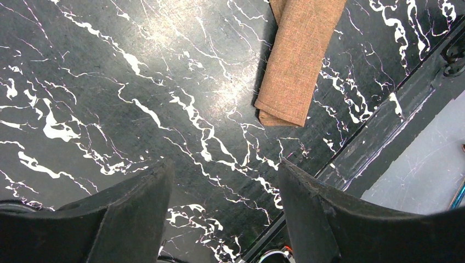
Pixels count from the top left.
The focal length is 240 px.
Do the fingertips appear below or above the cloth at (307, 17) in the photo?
The fingertips appear below the cloth at (307, 17) in the photo.
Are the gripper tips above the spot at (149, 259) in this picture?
Yes.
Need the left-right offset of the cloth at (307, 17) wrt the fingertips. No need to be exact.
Approximately 10 centimeters to the right.
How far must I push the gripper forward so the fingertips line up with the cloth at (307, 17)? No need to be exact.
Around 23 centimeters forward.
